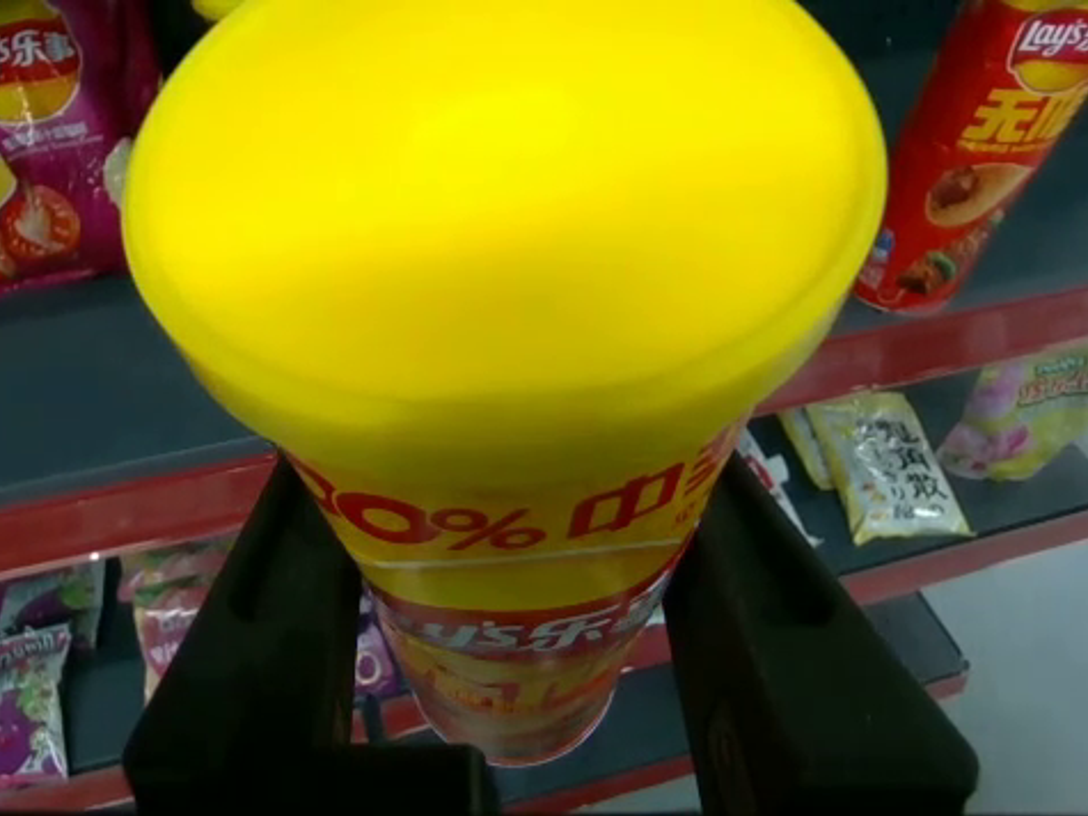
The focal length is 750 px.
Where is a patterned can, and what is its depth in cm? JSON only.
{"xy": [1029, 49], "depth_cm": 34.4}
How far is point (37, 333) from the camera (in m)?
0.46
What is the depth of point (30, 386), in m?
0.43
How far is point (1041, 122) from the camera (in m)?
0.36
